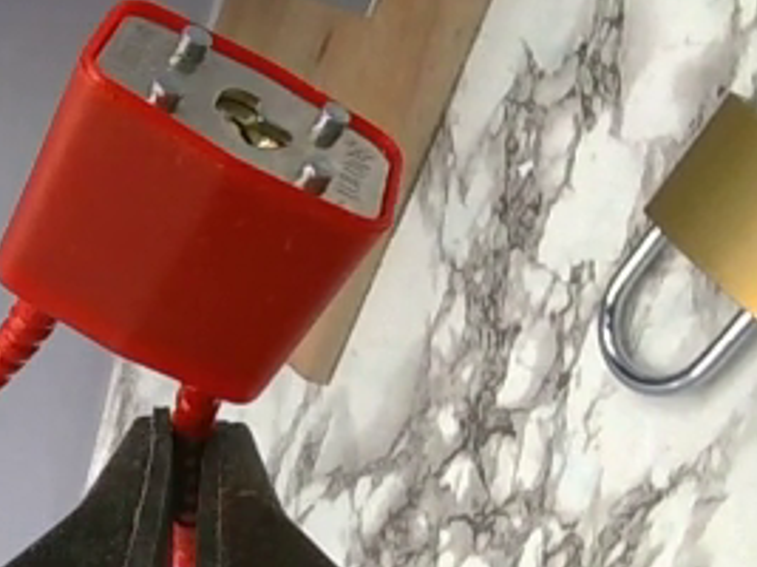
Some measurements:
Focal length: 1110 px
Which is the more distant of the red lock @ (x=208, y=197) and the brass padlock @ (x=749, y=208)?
brass padlock
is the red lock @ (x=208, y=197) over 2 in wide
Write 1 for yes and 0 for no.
0
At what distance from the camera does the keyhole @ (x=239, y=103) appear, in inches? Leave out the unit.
4
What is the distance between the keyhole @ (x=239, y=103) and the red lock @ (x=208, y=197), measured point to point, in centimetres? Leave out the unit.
1
